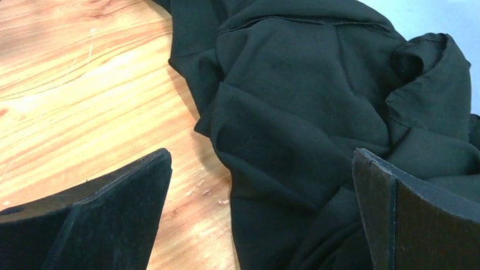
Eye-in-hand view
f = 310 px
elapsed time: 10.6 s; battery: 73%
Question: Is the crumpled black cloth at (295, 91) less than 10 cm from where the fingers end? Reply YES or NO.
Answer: YES

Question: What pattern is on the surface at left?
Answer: It has a light wood-grain pattern.

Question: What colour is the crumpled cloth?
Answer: Black, or very dark.

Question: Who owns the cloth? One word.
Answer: Unknown

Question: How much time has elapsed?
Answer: 10.6 s

